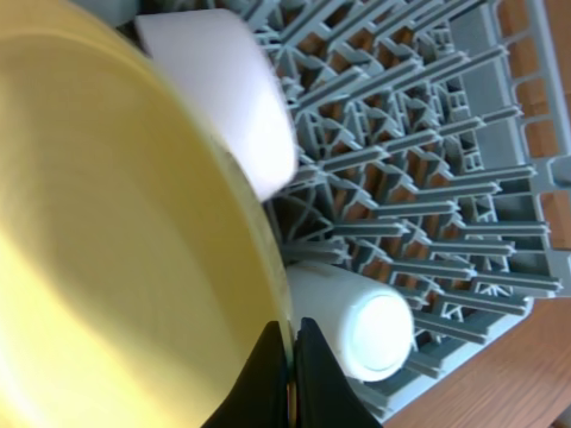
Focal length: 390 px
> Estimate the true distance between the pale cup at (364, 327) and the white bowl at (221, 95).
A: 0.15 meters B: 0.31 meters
A
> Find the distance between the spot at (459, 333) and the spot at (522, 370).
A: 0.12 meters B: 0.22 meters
B
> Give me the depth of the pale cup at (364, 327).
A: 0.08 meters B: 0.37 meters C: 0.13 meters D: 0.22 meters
D
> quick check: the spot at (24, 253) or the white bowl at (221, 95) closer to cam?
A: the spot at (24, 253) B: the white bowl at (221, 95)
A
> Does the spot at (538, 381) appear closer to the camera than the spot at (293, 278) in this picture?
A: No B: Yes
A
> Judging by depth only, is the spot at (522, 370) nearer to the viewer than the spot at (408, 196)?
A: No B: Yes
A
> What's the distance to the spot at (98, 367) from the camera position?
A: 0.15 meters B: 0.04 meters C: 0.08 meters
A
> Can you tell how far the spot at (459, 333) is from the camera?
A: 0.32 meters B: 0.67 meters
A
